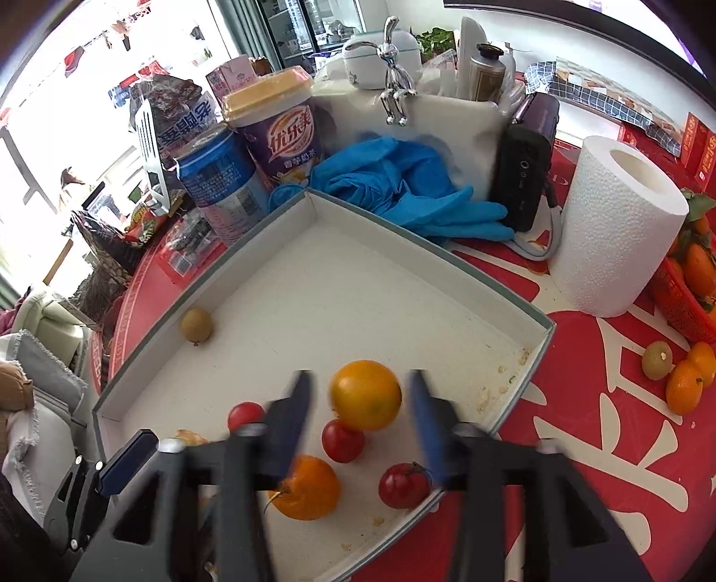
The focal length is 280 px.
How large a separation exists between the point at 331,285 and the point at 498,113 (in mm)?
171

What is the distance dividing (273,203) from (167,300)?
0.507 ft

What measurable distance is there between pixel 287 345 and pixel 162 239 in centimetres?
30.5

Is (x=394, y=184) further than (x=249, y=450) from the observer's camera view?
Yes

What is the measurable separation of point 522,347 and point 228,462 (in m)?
0.157

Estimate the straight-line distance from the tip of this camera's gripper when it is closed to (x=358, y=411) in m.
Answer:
0.032

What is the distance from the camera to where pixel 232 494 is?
0.164 ft

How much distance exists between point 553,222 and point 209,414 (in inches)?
10.32

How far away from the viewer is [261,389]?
0.543 ft

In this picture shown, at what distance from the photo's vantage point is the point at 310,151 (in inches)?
8.44

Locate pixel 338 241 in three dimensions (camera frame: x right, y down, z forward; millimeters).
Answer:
(-18, -52, 219)

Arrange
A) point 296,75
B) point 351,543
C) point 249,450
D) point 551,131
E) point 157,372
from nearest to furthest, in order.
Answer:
point 249,450 → point 351,543 → point 551,131 → point 296,75 → point 157,372

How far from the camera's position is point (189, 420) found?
16.1cm

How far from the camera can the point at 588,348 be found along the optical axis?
0.439ft

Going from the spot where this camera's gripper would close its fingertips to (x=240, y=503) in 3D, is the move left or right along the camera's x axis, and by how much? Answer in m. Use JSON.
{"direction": "left", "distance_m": 0.029}

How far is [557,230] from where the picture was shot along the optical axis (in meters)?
0.141

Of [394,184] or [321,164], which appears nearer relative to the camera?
[394,184]

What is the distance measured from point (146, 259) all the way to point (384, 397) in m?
0.391

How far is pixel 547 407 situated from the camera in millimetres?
124

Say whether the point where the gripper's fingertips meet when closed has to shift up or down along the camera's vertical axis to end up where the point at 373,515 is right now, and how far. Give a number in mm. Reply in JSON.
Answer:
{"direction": "down", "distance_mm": 73}

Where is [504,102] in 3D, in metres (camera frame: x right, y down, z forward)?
(0.105, -0.149, 0.141)

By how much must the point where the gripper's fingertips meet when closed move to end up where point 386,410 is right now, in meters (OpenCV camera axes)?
(0.009, 0.003, -0.031)

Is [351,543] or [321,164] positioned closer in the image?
[351,543]

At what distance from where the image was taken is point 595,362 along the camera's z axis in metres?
0.127

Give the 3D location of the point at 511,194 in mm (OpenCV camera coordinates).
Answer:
(110, -82, 168)

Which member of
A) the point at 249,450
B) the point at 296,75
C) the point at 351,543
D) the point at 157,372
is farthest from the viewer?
the point at 157,372

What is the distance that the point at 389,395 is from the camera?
0.323ft
